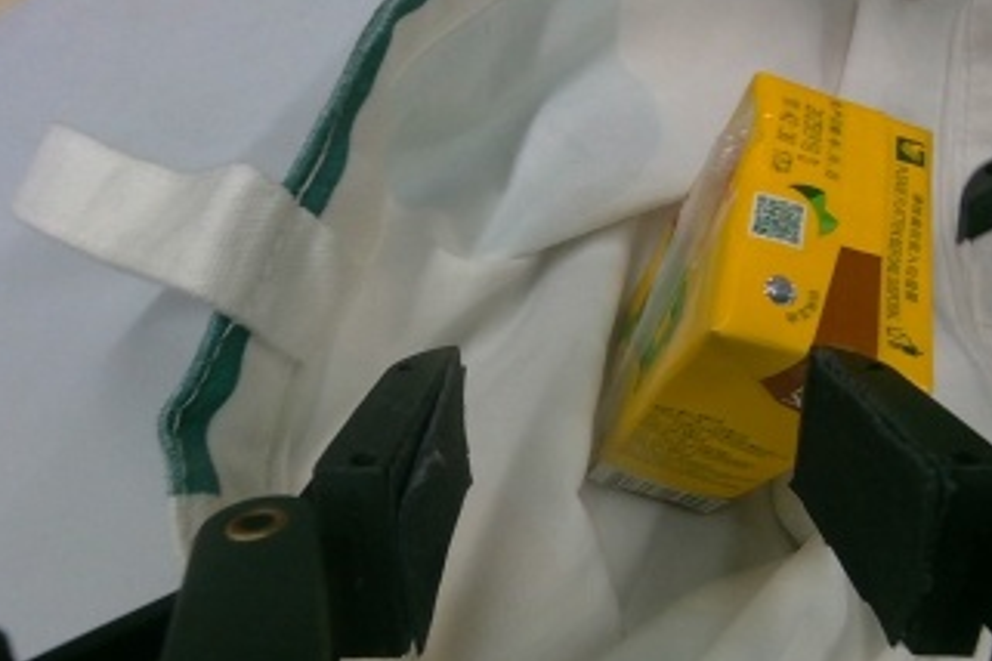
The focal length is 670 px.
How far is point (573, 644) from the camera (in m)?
0.152
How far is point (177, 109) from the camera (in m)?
0.249
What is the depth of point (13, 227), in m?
0.219
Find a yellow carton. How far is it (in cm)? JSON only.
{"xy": [792, 261], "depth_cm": 12.0}
